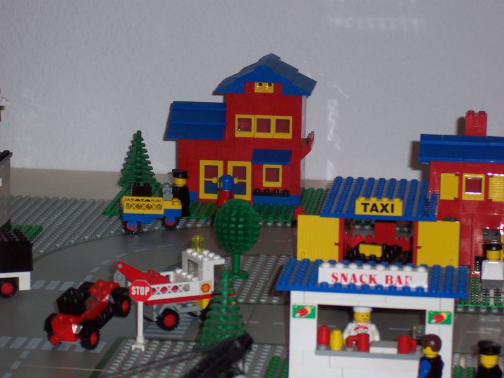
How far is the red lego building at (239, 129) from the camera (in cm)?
180.3
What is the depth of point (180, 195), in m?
1.73
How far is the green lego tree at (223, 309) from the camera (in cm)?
128.1
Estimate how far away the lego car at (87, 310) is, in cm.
134.7
